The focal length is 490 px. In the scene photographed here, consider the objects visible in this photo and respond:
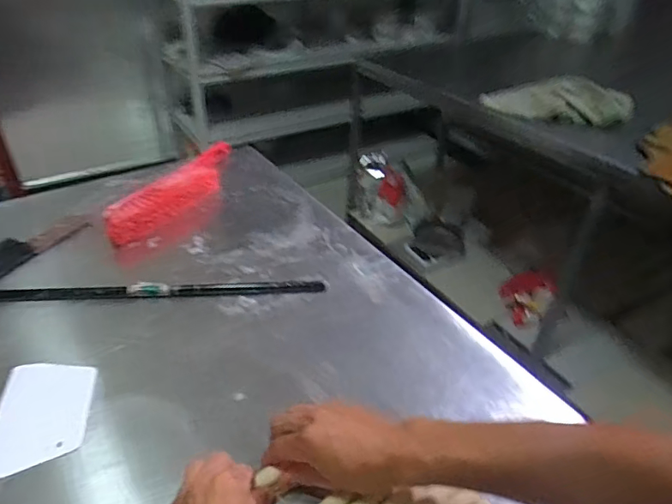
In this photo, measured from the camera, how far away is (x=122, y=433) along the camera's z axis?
54.1 centimetres

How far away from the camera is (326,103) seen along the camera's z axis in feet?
7.481

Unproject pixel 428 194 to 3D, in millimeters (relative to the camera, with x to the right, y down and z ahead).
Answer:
(391, -247, 2110)

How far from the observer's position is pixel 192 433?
551 millimetres

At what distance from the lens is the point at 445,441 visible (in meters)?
0.440

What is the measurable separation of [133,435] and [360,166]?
1693mm

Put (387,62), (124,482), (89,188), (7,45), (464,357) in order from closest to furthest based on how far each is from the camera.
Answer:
1. (124,482)
2. (464,357)
3. (89,188)
4. (387,62)
5. (7,45)

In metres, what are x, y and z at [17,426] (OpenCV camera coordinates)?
(-0.362, 0.198, 0.536)

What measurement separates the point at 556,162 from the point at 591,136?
0.382ft

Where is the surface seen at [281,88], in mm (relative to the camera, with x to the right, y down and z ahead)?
(-273, -815, 2428)

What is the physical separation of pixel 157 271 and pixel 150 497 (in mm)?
388

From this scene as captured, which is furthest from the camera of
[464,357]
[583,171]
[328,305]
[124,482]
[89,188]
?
[583,171]

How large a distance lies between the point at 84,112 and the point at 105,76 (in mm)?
218

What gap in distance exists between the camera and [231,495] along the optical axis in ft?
1.319

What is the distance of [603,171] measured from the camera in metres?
1.160

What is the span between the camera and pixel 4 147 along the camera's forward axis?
2.374 meters

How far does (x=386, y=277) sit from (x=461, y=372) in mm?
202

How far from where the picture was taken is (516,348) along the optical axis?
1.624m

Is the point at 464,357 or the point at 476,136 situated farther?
the point at 476,136

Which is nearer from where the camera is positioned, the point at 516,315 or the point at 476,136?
the point at 516,315

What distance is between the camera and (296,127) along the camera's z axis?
249.1 cm

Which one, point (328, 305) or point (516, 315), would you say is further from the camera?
point (516, 315)

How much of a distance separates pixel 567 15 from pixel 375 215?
1143 mm
